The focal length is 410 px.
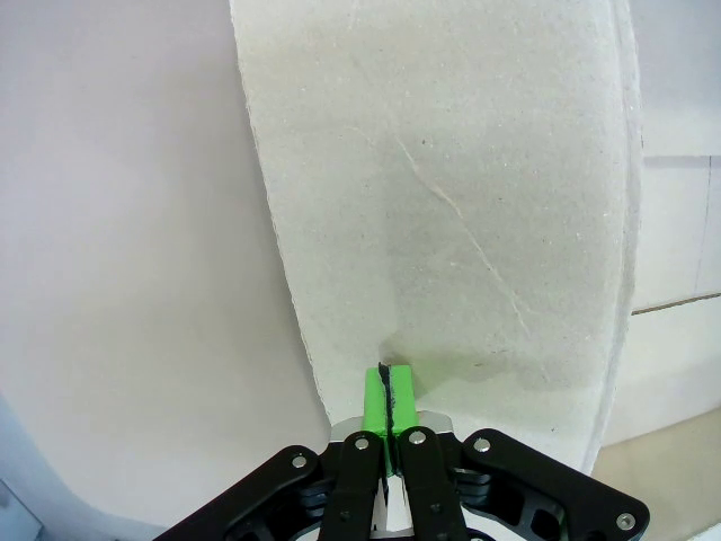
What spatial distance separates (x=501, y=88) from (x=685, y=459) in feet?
1.021

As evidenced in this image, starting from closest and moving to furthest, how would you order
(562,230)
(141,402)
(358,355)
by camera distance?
(562,230) → (358,355) → (141,402)

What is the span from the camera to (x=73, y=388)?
26.9 centimetres

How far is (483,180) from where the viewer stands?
0.117m

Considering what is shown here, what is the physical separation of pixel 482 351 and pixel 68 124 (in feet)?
0.806

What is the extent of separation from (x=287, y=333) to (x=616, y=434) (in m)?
0.254

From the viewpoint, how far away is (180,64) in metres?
0.169

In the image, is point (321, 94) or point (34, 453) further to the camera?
point (34, 453)

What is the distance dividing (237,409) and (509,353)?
0.192m

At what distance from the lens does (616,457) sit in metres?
0.244

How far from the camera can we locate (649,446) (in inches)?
9.50

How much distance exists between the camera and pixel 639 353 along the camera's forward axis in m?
0.220

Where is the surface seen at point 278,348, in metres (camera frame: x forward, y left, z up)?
(0.235, 0.047, -0.043)

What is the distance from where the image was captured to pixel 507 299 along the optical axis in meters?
0.131

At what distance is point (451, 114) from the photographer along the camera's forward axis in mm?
112

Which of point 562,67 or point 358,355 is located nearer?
point 562,67

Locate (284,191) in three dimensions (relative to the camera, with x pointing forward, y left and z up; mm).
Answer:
(137, 25, 29)

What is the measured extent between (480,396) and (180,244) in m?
0.170

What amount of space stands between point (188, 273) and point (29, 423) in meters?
0.303

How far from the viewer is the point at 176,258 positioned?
0.702ft

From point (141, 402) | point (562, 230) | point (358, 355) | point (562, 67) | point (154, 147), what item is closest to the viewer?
point (562, 67)

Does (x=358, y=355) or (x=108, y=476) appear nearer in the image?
(x=358, y=355)

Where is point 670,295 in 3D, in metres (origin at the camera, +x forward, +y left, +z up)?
(0.202, -0.196, -0.013)
